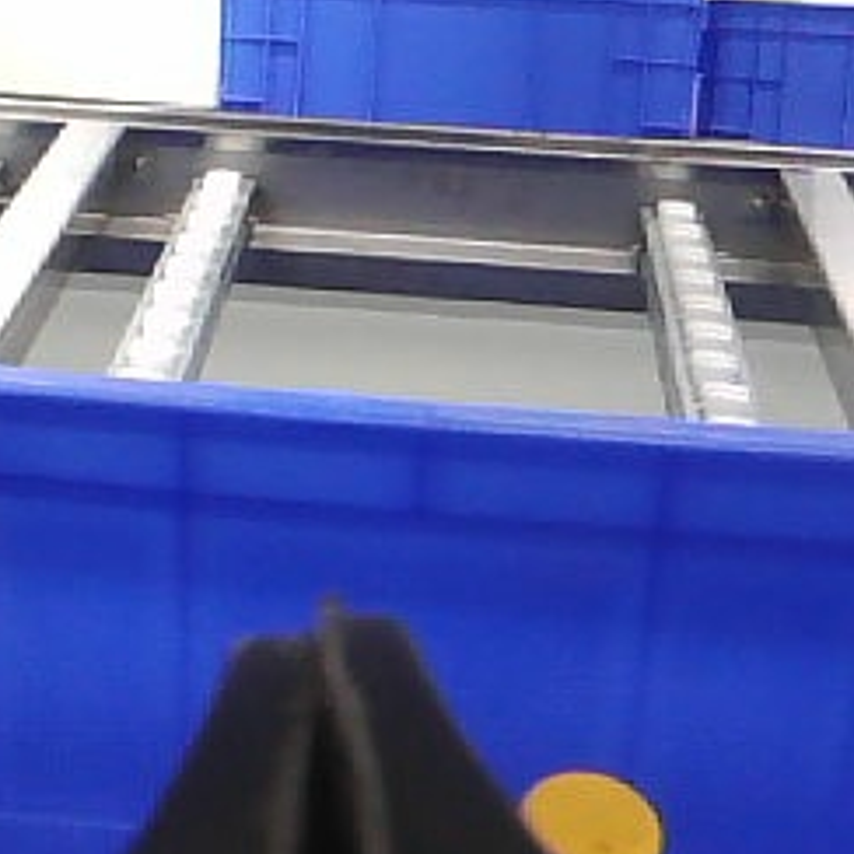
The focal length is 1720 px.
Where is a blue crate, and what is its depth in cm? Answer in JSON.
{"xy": [362, 36], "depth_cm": 153.1}
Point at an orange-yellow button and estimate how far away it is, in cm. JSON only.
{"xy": [589, 817], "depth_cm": 46.6}
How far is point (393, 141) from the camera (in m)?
1.170
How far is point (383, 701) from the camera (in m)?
0.102
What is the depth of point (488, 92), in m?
1.532
